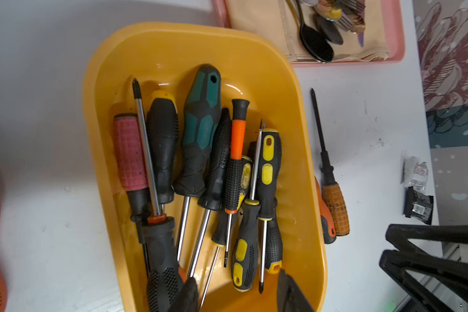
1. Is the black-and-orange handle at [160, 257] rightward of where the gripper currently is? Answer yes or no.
no
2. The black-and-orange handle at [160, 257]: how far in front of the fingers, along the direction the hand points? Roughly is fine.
5 cm
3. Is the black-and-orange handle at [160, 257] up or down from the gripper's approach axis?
down
